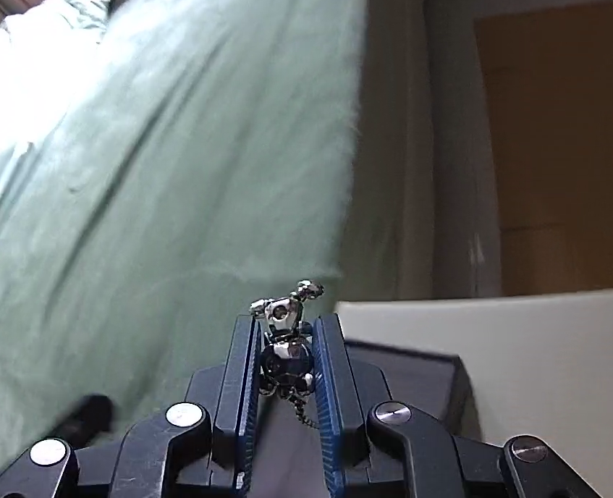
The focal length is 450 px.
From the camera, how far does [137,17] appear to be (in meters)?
1.021

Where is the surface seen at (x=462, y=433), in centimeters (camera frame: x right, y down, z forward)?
(9.2, 10.9, 23.6)

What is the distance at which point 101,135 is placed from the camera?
0.692 metres

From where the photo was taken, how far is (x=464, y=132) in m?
0.890

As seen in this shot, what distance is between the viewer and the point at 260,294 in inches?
13.95

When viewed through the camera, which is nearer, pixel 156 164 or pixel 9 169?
pixel 156 164

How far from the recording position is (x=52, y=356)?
438 mm

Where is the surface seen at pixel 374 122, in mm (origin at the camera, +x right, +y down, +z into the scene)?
(75, -136, 470)

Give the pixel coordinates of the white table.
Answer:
(602,355)

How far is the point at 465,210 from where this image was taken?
804 millimetres

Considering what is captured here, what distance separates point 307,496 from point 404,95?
0.548 meters

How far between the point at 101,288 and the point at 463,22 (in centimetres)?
111.7

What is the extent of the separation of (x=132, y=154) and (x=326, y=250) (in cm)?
37.4

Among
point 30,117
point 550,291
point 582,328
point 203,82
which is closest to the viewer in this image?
point 582,328

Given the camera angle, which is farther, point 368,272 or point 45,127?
point 45,127

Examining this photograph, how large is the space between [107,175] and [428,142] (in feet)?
1.725

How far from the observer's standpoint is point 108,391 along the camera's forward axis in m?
0.371

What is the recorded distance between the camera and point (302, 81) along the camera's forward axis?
48.8 cm
